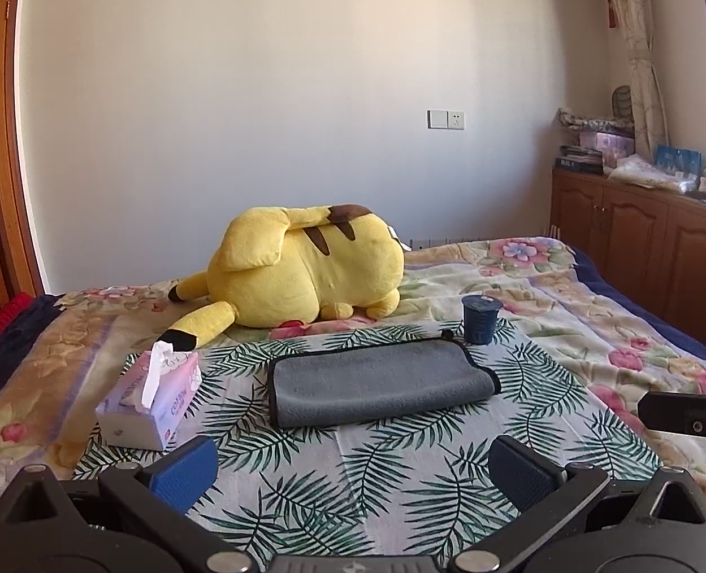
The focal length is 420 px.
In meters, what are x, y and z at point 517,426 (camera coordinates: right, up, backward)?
(0.197, -0.163, -0.454)

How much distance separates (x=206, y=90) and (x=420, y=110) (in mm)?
896

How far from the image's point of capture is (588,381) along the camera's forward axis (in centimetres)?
57.2

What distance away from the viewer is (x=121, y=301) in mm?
888

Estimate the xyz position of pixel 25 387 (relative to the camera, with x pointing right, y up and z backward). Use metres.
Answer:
(-0.536, -0.143, -0.516)

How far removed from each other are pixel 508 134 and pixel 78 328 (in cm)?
183.6

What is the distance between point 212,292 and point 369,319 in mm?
308

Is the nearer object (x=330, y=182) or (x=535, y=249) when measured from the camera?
(x=535, y=249)

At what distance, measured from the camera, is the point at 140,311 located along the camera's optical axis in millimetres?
845

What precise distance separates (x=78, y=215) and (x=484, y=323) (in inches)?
68.39

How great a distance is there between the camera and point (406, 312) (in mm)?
838

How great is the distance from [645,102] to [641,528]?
2017mm

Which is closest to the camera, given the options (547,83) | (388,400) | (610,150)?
(388,400)

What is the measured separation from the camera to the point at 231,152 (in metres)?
1.63

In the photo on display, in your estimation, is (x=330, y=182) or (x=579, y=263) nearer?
(x=579, y=263)

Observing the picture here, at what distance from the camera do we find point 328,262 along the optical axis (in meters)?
0.79

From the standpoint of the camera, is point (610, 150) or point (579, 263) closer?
point (579, 263)

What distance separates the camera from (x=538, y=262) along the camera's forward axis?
3.497ft

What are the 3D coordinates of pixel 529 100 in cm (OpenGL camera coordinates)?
(82.1, 90.7, -173.7)

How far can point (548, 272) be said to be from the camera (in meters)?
1.00

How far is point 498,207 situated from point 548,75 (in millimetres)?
739

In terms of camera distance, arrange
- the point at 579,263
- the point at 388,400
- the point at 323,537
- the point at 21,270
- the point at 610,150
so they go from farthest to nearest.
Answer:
the point at 610,150, the point at 21,270, the point at 579,263, the point at 388,400, the point at 323,537

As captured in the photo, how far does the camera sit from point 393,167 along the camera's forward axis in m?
1.77
